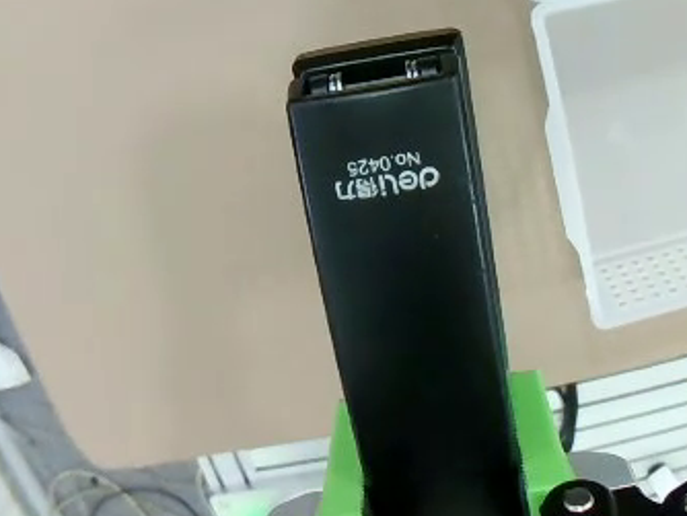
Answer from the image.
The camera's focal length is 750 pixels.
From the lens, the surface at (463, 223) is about 0.124 m away.
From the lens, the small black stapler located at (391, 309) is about 0.129 m away.
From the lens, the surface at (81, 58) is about 0.468 m away.
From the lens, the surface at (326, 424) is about 0.584 m away.
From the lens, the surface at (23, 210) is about 0.504 m away.
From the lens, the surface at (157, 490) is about 1.645 m away.
